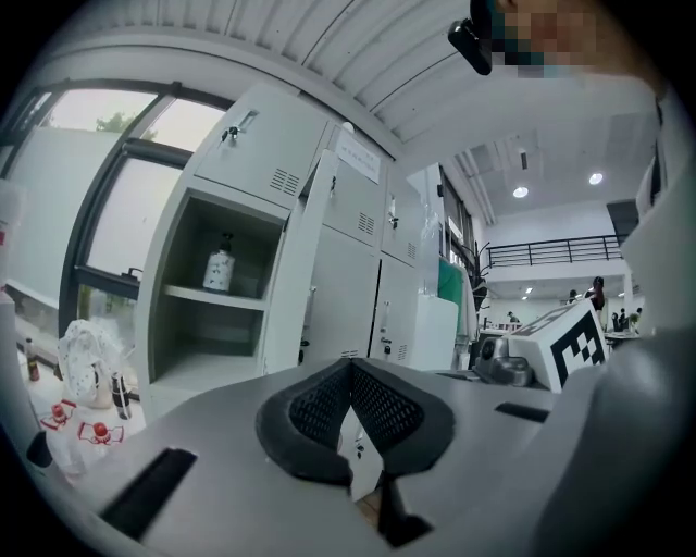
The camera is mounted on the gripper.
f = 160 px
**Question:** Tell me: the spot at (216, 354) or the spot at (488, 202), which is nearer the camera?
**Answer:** spot at (216, 354)

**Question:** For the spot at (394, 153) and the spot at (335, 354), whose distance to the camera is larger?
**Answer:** spot at (394, 153)

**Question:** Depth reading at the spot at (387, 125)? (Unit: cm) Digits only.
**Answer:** 127.2

